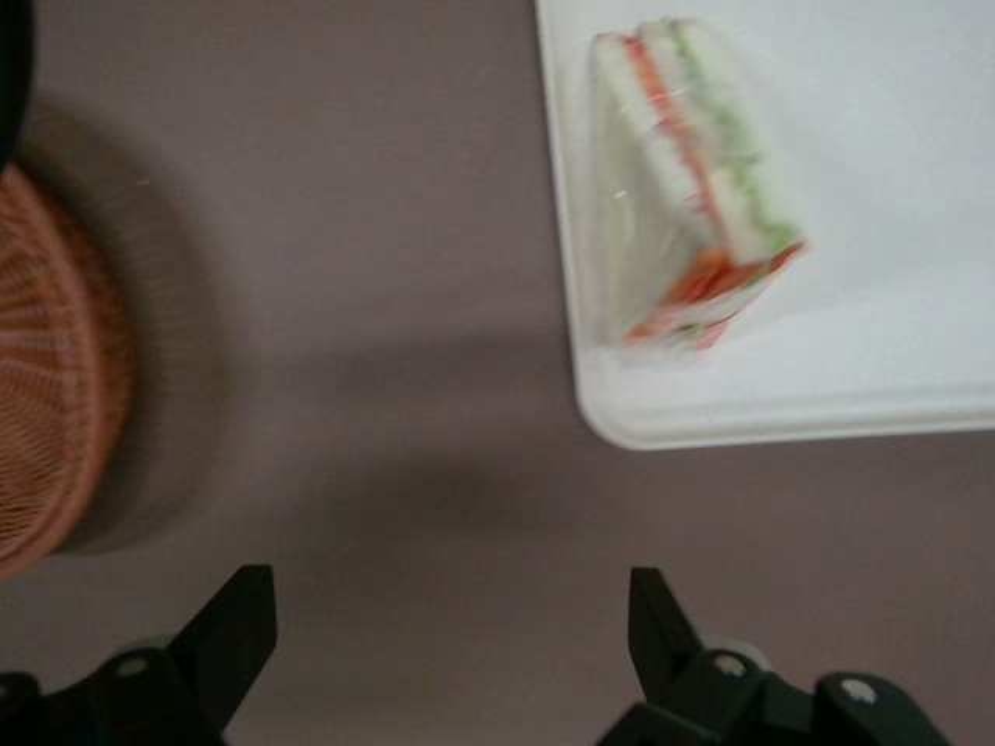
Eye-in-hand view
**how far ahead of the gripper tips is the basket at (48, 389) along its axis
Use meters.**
0.20 m from the fingertips.

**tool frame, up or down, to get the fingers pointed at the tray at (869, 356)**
To aim directly at the tray at (869, 356), the end effector must shift, in its own frame, up.

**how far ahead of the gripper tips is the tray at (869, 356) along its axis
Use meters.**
0.14 m from the fingertips.

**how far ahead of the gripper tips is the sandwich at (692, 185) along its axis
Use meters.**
0.08 m from the fingertips.

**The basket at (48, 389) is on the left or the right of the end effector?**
Left.

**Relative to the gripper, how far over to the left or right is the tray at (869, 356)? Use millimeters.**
192 mm to the right or so.

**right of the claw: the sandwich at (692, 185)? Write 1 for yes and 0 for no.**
1

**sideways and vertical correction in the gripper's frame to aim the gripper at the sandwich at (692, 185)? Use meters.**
You'd move 0.08 m to the right and 0.11 m up.

